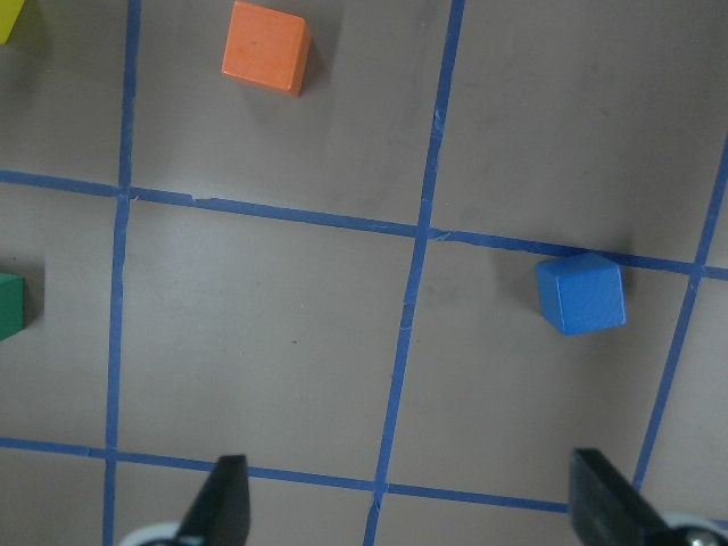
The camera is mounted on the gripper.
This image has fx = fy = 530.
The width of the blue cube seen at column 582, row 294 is 62 millimeters.
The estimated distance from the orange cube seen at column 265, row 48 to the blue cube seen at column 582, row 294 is 290 millimeters.
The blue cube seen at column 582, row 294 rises 51 millimeters from the table.
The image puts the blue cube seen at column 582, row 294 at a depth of 400 millimeters.
